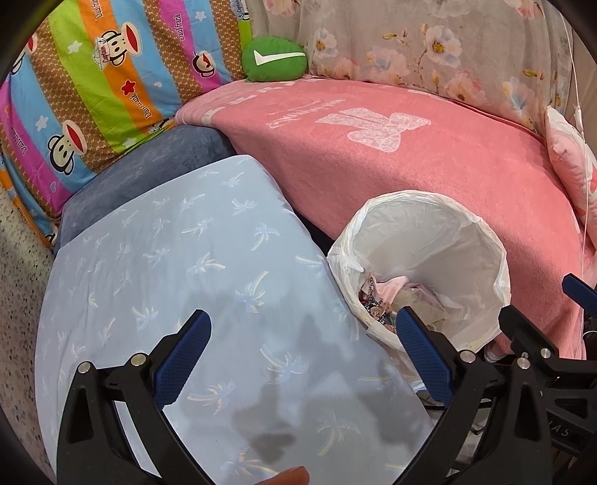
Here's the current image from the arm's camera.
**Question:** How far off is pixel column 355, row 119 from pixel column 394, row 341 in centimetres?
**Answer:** Approx. 49.2 cm

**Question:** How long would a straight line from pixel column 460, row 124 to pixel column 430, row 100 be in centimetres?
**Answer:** Approx. 21.0 cm

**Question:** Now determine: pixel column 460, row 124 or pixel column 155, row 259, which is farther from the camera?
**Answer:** Pixel column 460, row 124

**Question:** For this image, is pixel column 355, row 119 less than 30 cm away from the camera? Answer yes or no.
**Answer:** No

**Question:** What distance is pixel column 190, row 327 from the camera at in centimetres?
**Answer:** Approx. 8.8 cm

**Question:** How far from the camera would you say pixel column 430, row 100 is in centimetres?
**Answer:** Approx. 60.5 cm

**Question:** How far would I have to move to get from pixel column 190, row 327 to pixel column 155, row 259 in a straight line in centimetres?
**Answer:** Approx. 29.2 cm

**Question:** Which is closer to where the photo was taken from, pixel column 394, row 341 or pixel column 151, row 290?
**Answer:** Pixel column 394, row 341

